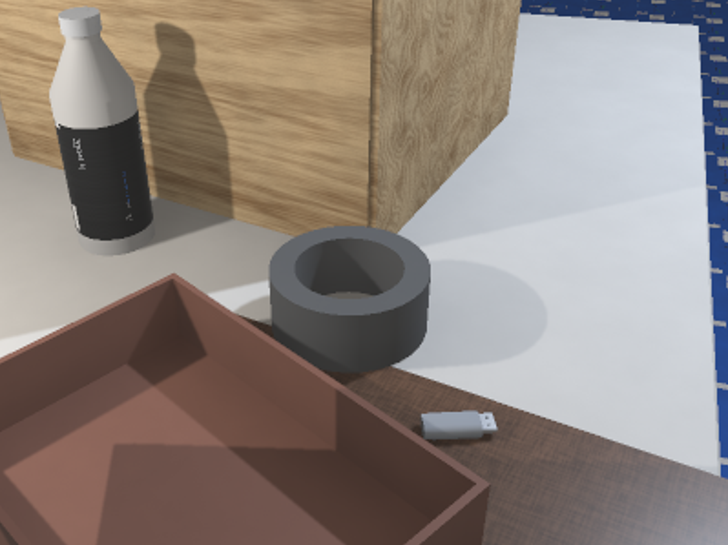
Input: Of the bottle seen at (101, 141) and the plug seen at (457, 425), which lies nearer to the camera? Reply in plain English.
Output: Pretty sure it's the plug.
Input: Of the spot at (48, 308) and the bin seen at (199, 503), which lies nearer to the camera? Reply in plain English.
Output: Pretty sure it's the bin seen at (199, 503).
Input: Of the spot at (489, 414) and the spot at (117, 272), which lies nearer to the camera? Reply in plain English.
Output: Pretty sure it's the spot at (489, 414).
Input: Of the spot at (159, 334) and the spot at (325, 389), which lies nearer to the camera? Reply in plain English.
Output: Pretty sure it's the spot at (325, 389).
Input: Between the bottle seen at (101, 141) and the bin seen at (199, 503), what's the distance in centimeters? Reply in plain English.
Output: 30.1 cm
